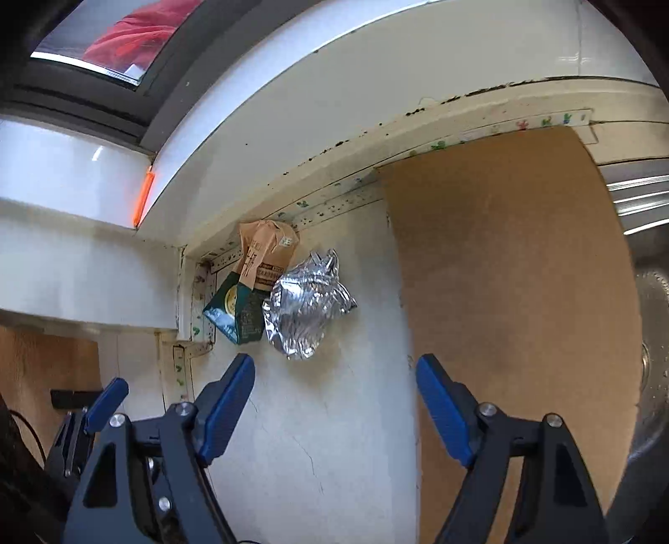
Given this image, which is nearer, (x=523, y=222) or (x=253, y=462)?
(x=523, y=222)

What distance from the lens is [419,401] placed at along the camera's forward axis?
0.143m

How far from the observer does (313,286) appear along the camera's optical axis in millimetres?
157

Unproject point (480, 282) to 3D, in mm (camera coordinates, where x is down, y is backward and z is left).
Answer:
(-3, -132, -84)

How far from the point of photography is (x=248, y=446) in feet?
0.768

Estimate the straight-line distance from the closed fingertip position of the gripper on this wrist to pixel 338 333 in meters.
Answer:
0.062

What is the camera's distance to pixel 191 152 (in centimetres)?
15.0

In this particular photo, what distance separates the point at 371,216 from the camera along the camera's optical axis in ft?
0.621

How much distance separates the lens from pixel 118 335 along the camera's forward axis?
10.07 inches

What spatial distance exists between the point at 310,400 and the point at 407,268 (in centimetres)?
13.1

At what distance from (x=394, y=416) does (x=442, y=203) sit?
146 millimetres

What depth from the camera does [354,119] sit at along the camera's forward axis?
0.142 m

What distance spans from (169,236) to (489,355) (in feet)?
1.053

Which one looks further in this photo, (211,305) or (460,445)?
(211,305)

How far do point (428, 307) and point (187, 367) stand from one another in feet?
1.128

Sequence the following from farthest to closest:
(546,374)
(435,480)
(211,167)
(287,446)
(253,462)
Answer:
(253,462), (287,446), (211,167), (435,480), (546,374)

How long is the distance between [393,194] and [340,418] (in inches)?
6.70

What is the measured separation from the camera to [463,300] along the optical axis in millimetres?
136

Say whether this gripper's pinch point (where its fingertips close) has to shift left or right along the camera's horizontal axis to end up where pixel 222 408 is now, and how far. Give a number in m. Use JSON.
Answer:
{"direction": "left", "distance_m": 0.042}

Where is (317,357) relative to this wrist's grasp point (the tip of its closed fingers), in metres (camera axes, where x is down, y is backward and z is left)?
(0.020, -0.070, 0.016)

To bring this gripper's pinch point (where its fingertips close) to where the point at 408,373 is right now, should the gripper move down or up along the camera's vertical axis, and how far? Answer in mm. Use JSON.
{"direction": "down", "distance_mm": 21}

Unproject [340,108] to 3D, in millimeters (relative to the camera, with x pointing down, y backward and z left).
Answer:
(-111, -132, -3)

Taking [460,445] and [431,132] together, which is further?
[431,132]

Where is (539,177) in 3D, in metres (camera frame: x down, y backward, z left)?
(-0.070, -0.114, -0.131)

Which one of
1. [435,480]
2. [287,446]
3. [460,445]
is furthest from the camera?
[287,446]

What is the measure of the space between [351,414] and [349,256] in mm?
121

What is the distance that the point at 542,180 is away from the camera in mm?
113
